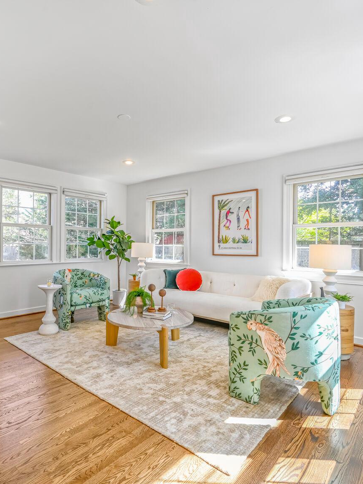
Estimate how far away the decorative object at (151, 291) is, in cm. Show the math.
Edges: (151, 283), (151, 312)
Physical size ~ 31.8 cm
Apparent size = 312 - 283 = 29 px
Focal length ~ 280 px
Depth = focal length * physical size / apparent size = 280 * 31.8 / 29 = 307.0 cm
